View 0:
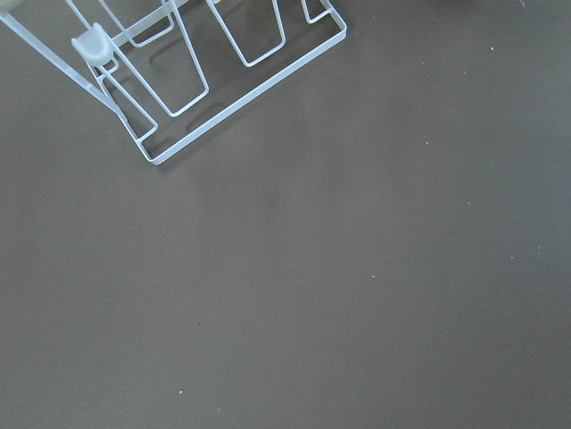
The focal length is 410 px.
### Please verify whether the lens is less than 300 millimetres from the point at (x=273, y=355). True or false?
False

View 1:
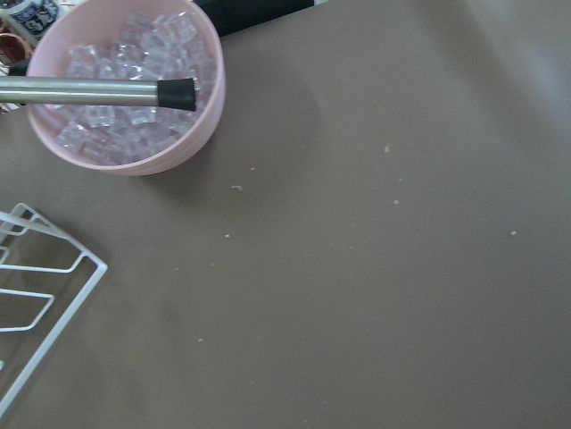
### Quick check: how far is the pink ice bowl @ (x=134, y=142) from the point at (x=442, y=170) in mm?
318

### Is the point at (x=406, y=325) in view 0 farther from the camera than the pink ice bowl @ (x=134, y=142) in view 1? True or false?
False

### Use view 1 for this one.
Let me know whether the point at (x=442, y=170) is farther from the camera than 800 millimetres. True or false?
False

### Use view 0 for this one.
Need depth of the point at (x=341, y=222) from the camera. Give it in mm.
386

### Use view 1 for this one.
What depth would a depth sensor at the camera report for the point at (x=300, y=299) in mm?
417

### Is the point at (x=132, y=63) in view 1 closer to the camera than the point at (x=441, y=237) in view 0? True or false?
False

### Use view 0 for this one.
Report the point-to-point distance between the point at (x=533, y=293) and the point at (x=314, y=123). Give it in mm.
248

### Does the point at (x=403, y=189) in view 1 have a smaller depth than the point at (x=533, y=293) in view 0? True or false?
False

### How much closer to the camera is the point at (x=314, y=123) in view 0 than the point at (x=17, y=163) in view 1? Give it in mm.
101

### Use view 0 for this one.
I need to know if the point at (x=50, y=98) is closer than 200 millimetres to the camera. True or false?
False

